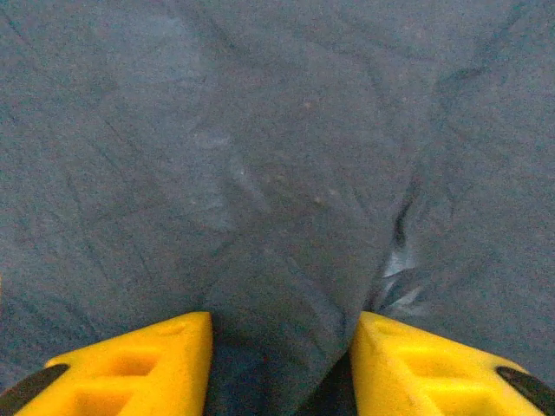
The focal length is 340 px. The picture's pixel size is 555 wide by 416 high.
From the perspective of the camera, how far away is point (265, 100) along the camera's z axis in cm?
9.7

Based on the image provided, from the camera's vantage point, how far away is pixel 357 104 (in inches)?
3.71

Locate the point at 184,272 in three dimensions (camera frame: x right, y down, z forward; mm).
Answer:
(-26, 18, 96)

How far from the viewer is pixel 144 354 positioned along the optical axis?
71mm

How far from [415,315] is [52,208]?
4.26 inches

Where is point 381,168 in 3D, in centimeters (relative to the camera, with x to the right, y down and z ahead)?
(2.9, -1.1, 9.4)

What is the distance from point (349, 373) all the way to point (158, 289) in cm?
5.7

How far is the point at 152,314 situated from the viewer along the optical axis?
0.311ft

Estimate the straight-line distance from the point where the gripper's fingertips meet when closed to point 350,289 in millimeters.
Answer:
23

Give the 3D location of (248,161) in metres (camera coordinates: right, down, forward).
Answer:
(-0.008, -0.013, 0.095)

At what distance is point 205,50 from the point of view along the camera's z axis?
99 millimetres

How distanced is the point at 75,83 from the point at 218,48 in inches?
1.75

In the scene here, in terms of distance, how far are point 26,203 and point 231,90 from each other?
67mm

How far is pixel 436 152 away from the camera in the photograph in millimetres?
96

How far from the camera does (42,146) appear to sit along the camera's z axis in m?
0.099

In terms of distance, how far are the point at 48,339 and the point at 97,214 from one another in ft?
0.125

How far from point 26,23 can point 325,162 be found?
96 mm

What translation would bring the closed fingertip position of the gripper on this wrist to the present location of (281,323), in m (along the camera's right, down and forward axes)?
(0.000, -0.001, 0.003)

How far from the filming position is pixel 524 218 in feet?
0.308

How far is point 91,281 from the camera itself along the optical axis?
95mm

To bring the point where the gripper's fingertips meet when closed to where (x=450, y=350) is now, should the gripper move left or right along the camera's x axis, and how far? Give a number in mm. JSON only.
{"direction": "right", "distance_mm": 35}
